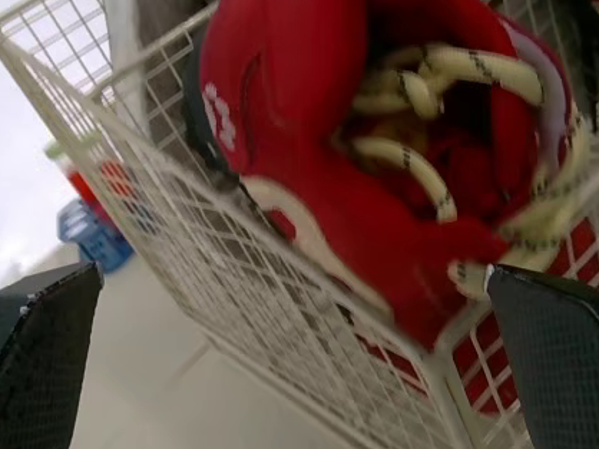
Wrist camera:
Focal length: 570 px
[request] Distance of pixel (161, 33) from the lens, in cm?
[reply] 23.6 cm
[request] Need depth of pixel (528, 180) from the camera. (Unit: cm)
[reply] 14.0 cm
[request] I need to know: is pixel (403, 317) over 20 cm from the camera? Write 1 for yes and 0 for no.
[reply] 0
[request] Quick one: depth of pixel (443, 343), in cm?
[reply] 13.3 cm
